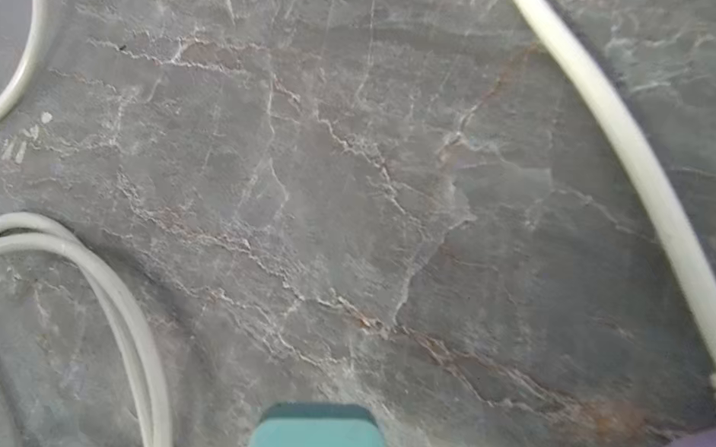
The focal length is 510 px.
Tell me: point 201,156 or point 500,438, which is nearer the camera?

point 500,438

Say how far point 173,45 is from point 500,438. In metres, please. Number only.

0.190

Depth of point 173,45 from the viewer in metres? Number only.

0.218

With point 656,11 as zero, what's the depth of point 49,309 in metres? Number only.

0.062

